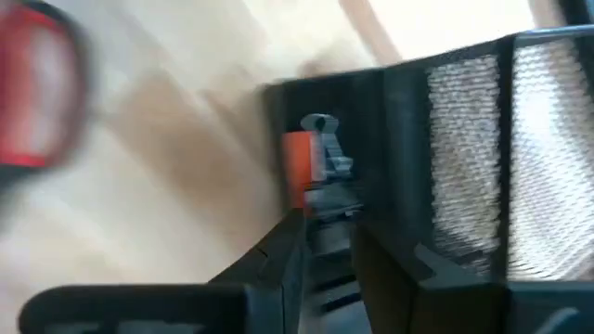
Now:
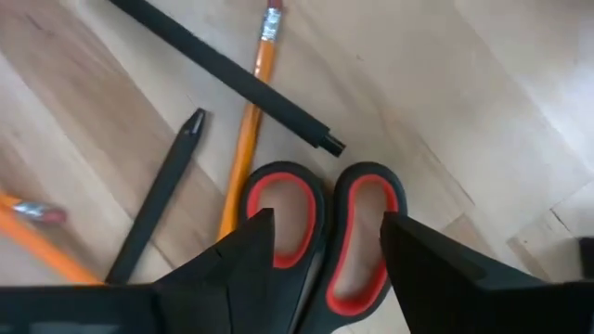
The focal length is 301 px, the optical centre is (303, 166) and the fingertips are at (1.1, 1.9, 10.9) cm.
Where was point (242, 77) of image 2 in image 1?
out of view
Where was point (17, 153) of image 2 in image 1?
out of view
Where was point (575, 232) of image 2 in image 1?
[259, 80]
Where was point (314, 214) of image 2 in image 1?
out of view
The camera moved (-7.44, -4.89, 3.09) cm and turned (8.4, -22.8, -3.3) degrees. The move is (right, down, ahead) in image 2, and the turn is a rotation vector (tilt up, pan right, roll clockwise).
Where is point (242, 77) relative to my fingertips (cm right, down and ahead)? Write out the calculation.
In image 1: out of view, so can't triangulate
Depth ≈ 12.6 cm
Right of the camera = (x - centre x) × depth / focal length = (242 - 303) × 12.6 / 301 = -2.6 cm
Down from the camera = (y - centre y) × depth / focal length = (77 - 166) × 12.6 / 301 = -3.7 cm
From the fingertips = (right, down, depth) - fingertips = (-2.6, -3.7, 12.6) - (1.1, 1.9, 10.9) = (-3.7, -5.6, 1.7) cm
Between the fingers? no
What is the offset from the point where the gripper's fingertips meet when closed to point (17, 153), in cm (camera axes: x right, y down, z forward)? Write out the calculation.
In image 1: out of view, so can't triangulate
Depth ≈ 14.5 cm
Right of the camera ≈ -14.0 cm
Down from the camera ≈ -0.6 cm
From the fingertips = (right, down, depth) - fingertips = (-14.0, -0.6, 14.5) - (1.1, 1.9, 10.9) = (-15.1, -2.5, 3.6) cm
Between the fingers? no
